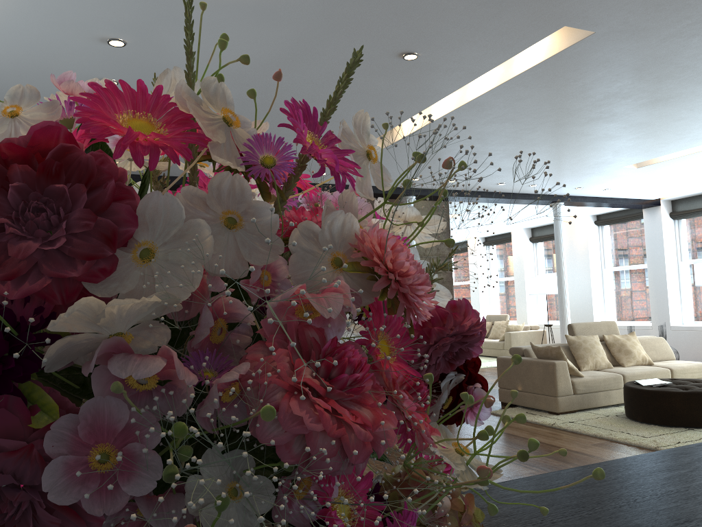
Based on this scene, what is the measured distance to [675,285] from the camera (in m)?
11.2

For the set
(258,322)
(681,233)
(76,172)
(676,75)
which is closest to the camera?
(76,172)

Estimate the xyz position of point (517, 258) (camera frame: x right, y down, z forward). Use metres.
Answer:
(4.07, -0.13, 14.90)

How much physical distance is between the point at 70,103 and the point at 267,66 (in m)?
4.13

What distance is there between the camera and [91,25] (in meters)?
3.60

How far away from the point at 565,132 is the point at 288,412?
21.9 feet

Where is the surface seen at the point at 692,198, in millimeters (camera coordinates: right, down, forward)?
(6169, -1172, 10997)

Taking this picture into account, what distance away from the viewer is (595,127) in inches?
245

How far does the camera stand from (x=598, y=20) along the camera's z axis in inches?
150

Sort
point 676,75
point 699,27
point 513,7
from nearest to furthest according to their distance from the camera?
point 513,7, point 699,27, point 676,75

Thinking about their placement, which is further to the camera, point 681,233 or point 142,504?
point 681,233

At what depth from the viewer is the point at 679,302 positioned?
11.2m

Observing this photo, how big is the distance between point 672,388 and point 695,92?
8.97 feet

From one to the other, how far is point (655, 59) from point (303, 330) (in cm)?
499

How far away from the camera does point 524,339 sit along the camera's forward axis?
1306 centimetres

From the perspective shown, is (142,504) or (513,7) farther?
(513,7)

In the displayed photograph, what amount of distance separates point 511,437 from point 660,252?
7286 mm

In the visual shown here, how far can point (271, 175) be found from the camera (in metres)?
0.37

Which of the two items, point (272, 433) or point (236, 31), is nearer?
point (272, 433)

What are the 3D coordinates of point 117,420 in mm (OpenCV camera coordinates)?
(-111, 74, 289)

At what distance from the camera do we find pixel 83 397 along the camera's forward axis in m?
0.34

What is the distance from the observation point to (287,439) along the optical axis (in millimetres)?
301

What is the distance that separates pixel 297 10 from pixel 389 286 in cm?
348
